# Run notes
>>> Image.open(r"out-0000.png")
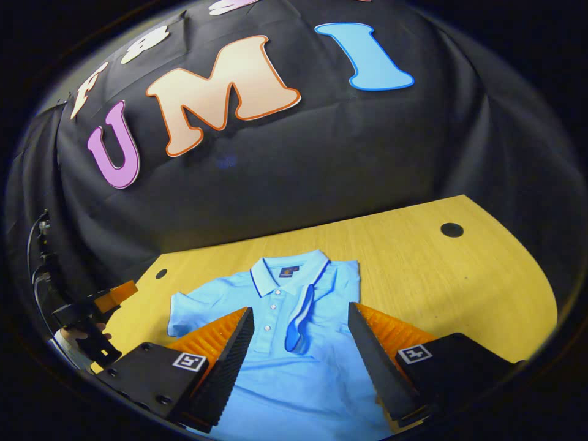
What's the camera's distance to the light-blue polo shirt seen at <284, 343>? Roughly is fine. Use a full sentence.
Seen from the camera, the light-blue polo shirt seen at <284, 343> lies at a depth of 8in.
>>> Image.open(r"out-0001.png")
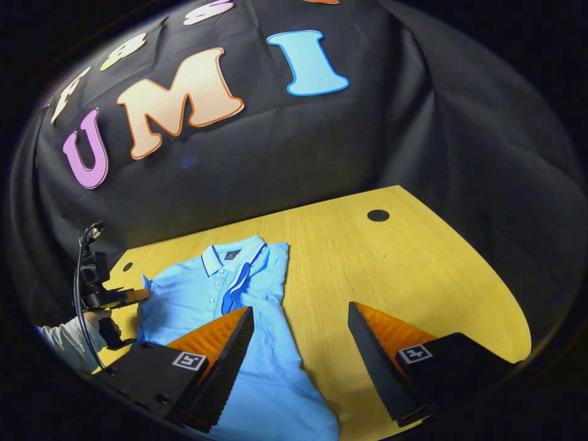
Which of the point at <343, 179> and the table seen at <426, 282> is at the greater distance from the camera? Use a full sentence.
In this photo, of the point at <343, 179> and the table seen at <426, 282>, the more distant one is the point at <343, 179>.
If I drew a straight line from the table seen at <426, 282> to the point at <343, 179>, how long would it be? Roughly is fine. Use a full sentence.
The vector from the table seen at <426, 282> to the point at <343, 179> has a length of 16in.
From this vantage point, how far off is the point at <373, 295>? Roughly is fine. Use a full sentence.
The distance from the camera to the point at <373, 295> is 11in.
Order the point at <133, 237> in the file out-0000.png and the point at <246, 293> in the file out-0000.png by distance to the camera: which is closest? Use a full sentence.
Depth-wise, of the point at <133, 237> in the file out-0000.png and the point at <246, 293> in the file out-0000.png, the nearer is the point at <246, 293> in the file out-0000.png.
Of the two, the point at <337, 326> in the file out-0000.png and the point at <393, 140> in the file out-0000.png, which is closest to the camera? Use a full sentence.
Weighing the point at <337, 326> in the file out-0000.png against the point at <393, 140> in the file out-0000.png for camera distance, the nearer is the point at <337, 326> in the file out-0000.png.
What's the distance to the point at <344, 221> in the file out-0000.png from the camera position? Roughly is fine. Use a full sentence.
The distance from the camera to the point at <344, 221> in the file out-0000.png is 19in.
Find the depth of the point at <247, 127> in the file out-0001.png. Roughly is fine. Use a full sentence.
The distance between the lens and the point at <247, 127> in the file out-0001.png is 17in.
